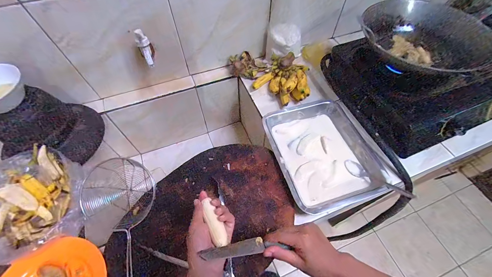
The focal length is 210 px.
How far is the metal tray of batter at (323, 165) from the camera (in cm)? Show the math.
Edges: (302, 103), (347, 205)
Real size across the view ≈ 29.9 cm
Apparent size = √((347 - 302)² + (205 - 103)²) = 111 px
Distance = focal length × real size / apparent size = 210 × 29.9 / 111 = 56.6 cm
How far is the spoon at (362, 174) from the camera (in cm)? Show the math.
Edges: (344, 160), (412, 198)
Real size across the view ≈ 18.8 cm
Apparent size = √((412 - 344)² + (198 - 160)²) = 78 px
Distance = focal length × real size / apparent size = 210 × 18.8 / 78 = 50.6 cm
